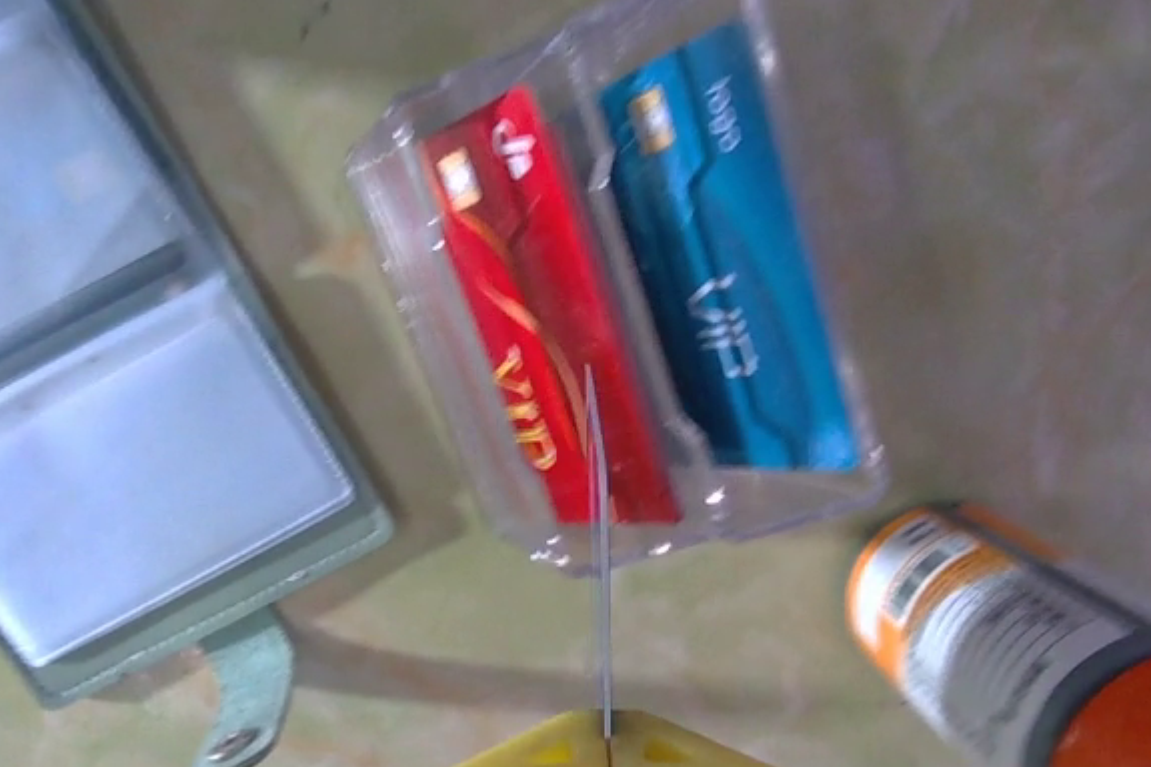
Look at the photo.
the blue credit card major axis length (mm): 81
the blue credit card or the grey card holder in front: blue credit card
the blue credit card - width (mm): 32
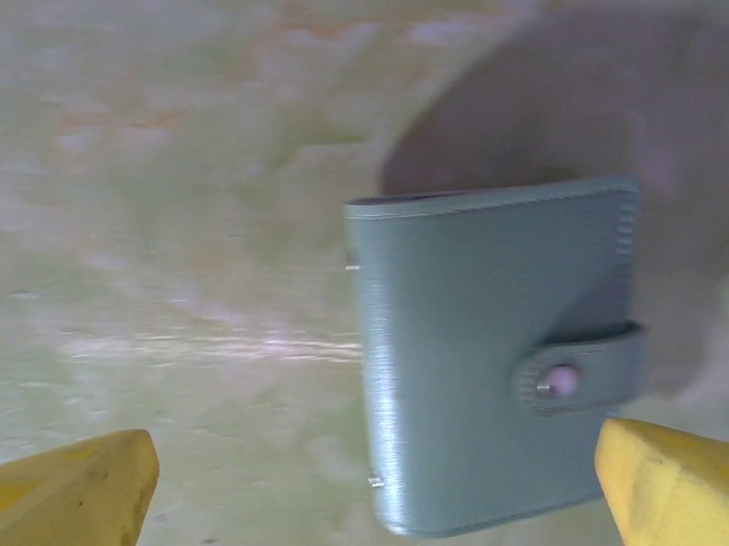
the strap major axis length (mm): 38
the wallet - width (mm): 78
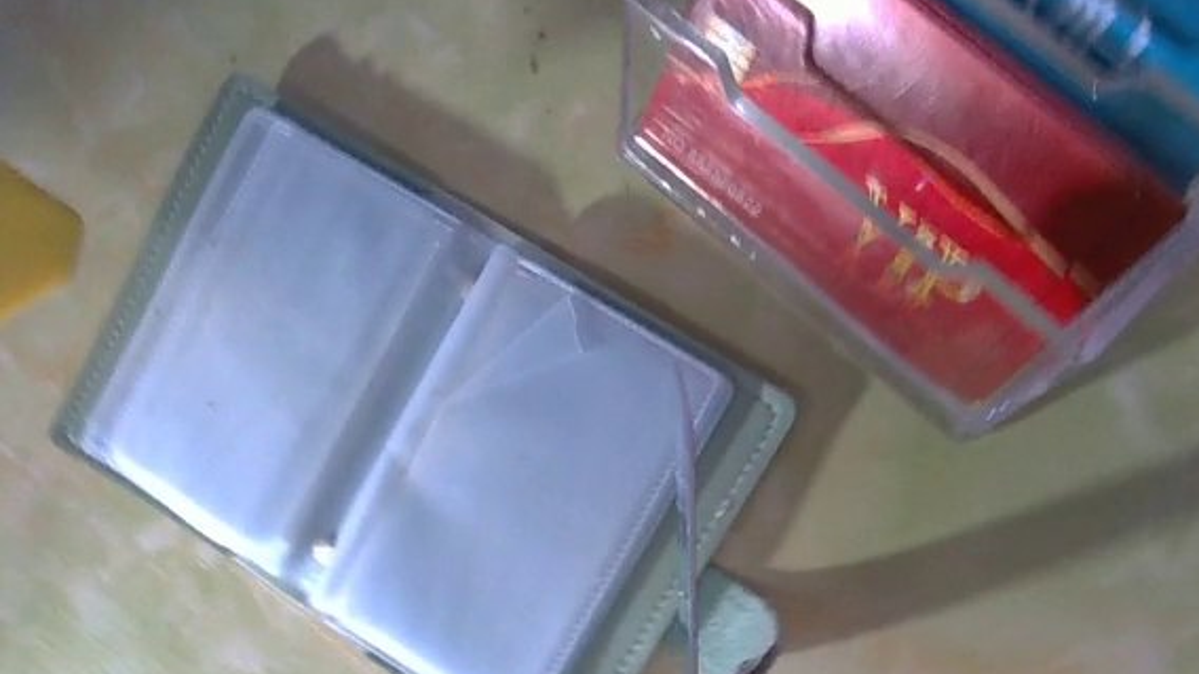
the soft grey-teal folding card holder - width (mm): 100
